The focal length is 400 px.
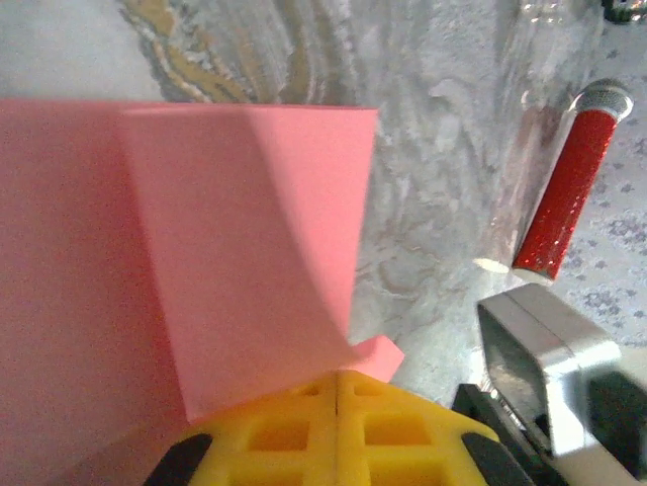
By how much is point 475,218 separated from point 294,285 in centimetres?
17.4

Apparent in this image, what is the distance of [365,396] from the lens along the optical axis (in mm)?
77

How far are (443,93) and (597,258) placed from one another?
0.590 m

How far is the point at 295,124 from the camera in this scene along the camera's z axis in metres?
0.072

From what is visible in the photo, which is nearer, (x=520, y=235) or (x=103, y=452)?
(x=103, y=452)

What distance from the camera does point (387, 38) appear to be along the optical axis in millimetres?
103

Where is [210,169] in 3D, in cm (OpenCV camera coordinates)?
(-1.8, -1.1, 6.1)

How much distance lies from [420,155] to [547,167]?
326mm

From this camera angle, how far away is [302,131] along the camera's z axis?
7.3cm

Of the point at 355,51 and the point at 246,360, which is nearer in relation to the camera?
the point at 246,360

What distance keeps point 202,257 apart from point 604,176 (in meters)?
0.670

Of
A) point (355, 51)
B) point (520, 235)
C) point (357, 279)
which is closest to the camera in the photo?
point (355, 51)

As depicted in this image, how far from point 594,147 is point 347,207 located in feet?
1.346

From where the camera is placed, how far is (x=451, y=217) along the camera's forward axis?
0.617 feet

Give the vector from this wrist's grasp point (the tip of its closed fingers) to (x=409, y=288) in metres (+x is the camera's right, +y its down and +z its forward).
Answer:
(0.033, -0.016, 0.076)

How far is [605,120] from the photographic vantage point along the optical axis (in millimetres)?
397

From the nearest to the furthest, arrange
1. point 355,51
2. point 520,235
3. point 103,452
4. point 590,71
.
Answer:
point 103,452, point 355,51, point 520,235, point 590,71

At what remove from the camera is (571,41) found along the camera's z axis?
321 millimetres

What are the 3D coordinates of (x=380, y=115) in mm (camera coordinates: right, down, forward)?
(15, -36, 111)

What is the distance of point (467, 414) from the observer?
17.5cm

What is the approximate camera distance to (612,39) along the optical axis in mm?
539

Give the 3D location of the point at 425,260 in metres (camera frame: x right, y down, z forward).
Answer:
(0.043, 0.008, 0.175)

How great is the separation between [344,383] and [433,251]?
0.112 metres

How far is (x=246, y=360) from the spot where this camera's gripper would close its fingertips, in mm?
29

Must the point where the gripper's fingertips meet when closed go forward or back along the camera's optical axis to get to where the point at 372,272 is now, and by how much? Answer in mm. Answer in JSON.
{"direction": "forward", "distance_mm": 42}

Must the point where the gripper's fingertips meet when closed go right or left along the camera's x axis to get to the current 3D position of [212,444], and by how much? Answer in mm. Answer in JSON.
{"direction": "left", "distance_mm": 19}

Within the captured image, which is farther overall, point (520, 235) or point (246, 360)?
point (520, 235)
